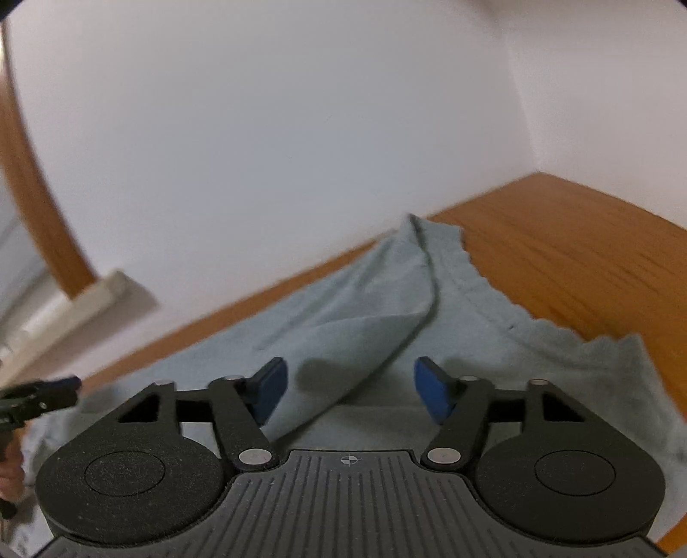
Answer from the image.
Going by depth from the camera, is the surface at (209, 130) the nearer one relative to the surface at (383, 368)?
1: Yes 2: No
2
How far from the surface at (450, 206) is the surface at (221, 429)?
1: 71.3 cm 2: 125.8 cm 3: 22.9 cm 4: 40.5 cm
4
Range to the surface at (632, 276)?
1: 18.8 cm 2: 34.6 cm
1
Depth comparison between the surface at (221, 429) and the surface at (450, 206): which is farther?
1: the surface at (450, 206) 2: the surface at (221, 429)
1
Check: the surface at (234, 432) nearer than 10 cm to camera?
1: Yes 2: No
1
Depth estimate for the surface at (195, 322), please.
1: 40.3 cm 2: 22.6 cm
1
